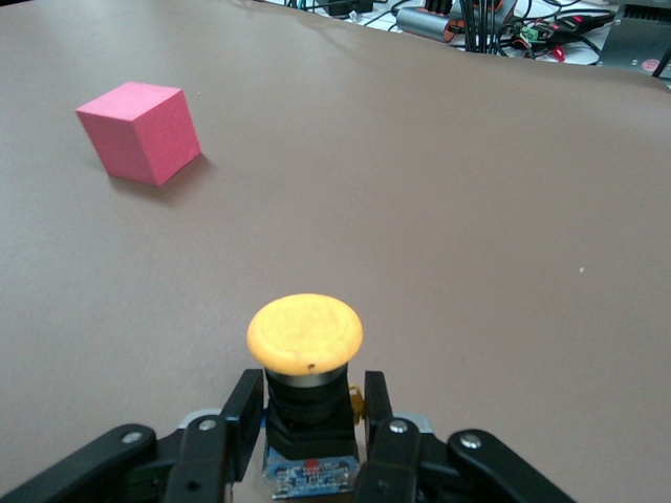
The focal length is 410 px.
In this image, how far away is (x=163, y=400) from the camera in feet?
0.666

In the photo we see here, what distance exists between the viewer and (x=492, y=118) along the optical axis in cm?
39.7

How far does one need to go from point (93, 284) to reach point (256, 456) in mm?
163

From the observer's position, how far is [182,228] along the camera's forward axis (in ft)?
0.978

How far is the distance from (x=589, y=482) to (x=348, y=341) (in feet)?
0.428

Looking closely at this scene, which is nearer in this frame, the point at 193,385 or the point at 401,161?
the point at 193,385

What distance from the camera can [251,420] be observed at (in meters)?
0.138

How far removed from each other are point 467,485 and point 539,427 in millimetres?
105

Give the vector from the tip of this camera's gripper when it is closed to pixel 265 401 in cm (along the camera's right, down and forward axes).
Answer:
(-2.4, 0.7, 2.7)

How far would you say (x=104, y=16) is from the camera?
2.428 ft

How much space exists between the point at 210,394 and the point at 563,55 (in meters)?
0.594

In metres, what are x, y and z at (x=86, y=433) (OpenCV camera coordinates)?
(-0.121, 0.085, 0.193)

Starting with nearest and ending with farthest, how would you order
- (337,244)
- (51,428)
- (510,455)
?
(510,455), (51,428), (337,244)

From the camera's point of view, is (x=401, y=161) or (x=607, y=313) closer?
(x=607, y=313)

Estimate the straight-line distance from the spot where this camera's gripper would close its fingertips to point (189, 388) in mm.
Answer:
79

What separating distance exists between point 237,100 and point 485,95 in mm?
273

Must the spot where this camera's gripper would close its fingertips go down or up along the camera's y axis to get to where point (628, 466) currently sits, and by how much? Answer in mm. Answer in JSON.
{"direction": "down", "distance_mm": 28}

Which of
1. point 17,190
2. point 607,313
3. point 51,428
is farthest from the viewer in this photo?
point 17,190

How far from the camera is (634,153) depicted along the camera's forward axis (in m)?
0.342

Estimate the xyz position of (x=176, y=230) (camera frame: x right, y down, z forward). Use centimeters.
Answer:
(-11.9, -1.9, 29.7)

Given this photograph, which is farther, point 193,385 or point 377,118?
point 377,118

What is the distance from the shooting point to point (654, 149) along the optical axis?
34.4 cm

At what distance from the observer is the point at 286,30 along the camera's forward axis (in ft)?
2.074

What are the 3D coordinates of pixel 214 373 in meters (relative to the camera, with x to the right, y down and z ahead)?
(-0.065, 0.062, 0.213)

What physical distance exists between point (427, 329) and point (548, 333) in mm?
66

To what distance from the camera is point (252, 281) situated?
0.259 meters

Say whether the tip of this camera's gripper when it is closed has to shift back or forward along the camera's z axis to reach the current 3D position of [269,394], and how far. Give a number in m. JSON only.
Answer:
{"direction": "back", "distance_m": 0.023}
